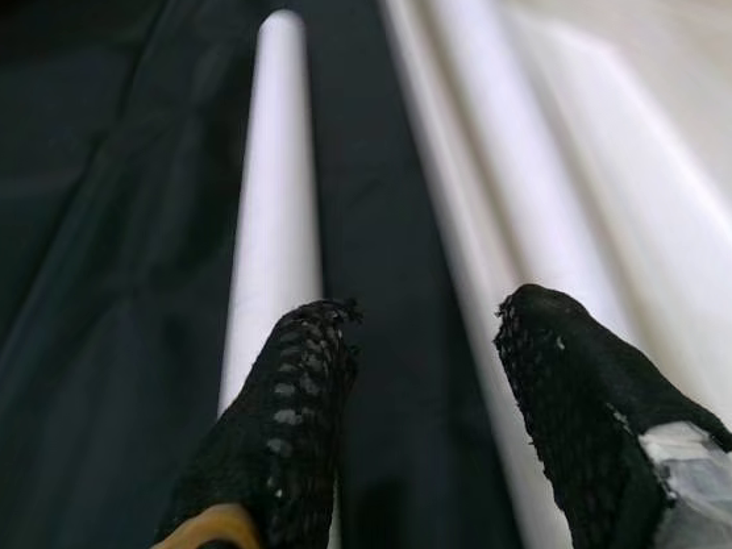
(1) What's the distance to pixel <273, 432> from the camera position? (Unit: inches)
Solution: around 2.5 in
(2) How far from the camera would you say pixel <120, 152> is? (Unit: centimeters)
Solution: around 25.1 cm
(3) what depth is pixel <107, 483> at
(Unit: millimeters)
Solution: around 164 mm
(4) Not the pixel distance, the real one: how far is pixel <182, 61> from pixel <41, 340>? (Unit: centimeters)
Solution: around 17.0 cm
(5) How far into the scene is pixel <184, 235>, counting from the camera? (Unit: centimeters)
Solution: around 21.6 cm
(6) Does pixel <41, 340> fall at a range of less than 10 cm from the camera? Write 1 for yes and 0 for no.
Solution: 0
